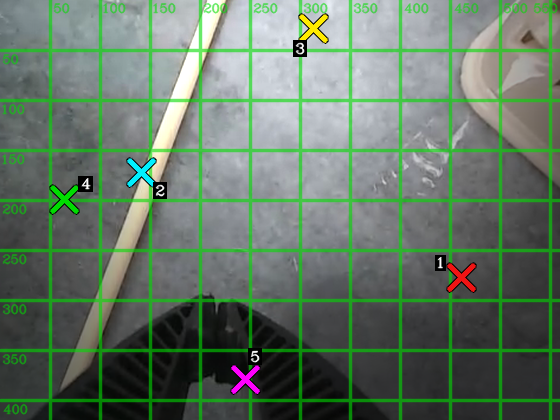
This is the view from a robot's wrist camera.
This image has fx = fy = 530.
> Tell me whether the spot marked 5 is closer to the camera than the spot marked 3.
yes
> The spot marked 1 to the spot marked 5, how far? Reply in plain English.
Roughly 3.5 in.
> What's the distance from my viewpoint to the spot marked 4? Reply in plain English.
Roughly 6.7 in.
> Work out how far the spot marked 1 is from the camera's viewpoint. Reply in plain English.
Somewhere near 6.5 in.
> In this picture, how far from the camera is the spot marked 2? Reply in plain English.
6.7 in or so.
